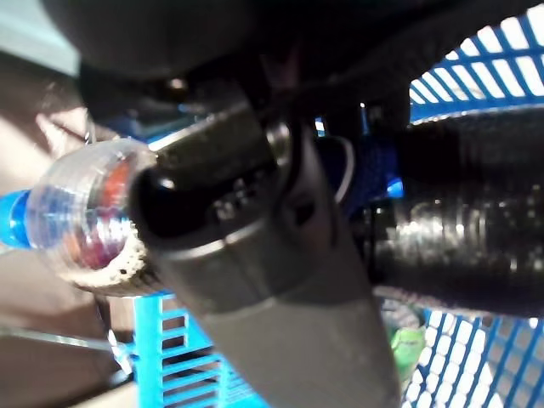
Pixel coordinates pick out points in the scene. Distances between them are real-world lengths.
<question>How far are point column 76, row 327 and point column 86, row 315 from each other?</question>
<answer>0.024 meters</answer>
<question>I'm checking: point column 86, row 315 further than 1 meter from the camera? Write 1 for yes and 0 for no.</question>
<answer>0</answer>
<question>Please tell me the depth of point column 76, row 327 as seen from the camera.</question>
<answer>0.544 meters</answer>
